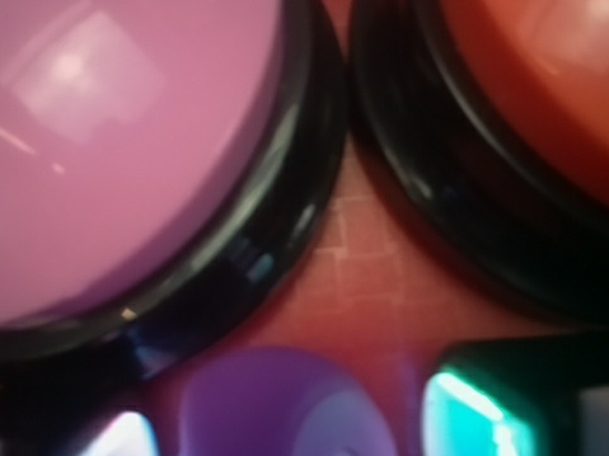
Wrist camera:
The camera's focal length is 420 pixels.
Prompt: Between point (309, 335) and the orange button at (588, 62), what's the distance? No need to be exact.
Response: 2 in.

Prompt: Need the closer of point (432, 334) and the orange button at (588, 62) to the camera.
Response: The orange button at (588, 62).

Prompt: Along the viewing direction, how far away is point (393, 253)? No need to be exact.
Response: 3 in.

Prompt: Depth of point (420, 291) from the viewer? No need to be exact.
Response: 3 in.

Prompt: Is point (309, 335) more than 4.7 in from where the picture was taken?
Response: No.

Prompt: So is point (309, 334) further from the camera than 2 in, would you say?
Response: Yes.

